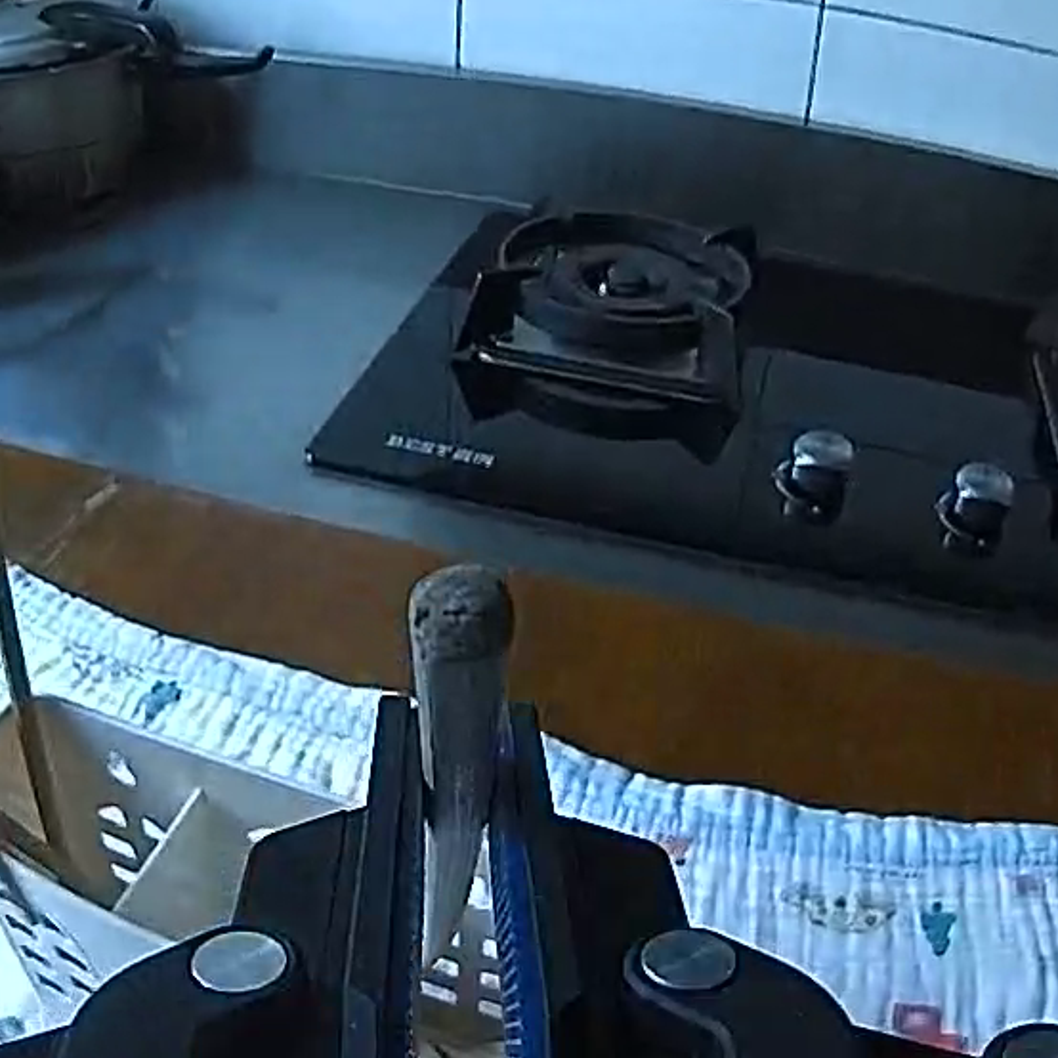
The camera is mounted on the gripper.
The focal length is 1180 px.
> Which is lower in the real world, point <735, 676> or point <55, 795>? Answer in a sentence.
Point <735, 676> is lower.
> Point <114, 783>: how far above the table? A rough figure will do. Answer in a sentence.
Its height is 0.11 m.
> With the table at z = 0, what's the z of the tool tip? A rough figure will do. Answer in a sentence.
I'd estimate 0.31 m.
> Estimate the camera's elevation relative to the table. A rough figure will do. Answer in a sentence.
The camera is at 0.41 m.
